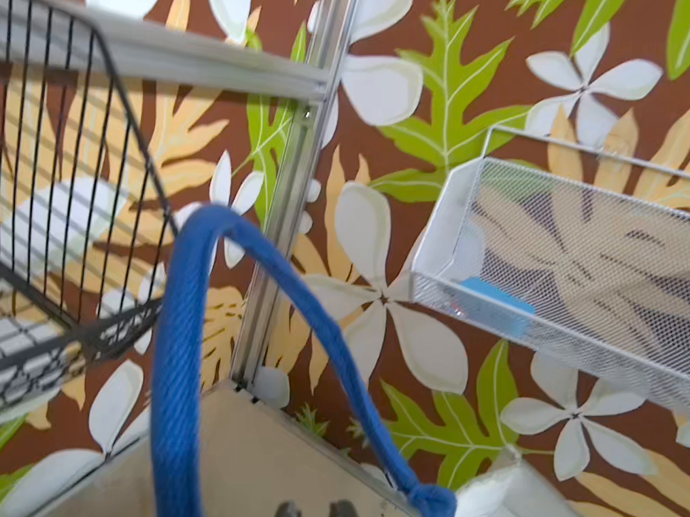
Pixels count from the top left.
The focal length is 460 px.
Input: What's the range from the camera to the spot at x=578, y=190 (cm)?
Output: The depth is 44.6 centimeters.
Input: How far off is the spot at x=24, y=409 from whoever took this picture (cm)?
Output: Roughly 34.3 centimeters.
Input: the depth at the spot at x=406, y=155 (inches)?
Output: Roughly 20.3 inches from the viewpoint.
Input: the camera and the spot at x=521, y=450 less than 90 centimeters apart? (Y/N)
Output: Y
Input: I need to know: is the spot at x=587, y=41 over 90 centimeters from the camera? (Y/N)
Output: N
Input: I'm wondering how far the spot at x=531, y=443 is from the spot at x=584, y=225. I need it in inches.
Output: roughly 9.3 inches
